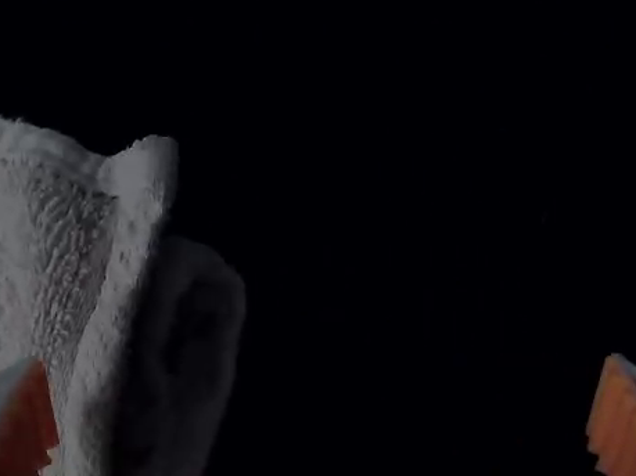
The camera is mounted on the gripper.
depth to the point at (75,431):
14.1 cm
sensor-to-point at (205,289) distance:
15.6 cm
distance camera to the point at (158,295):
15.0 cm
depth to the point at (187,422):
15.3 cm
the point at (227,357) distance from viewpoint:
15.6 cm
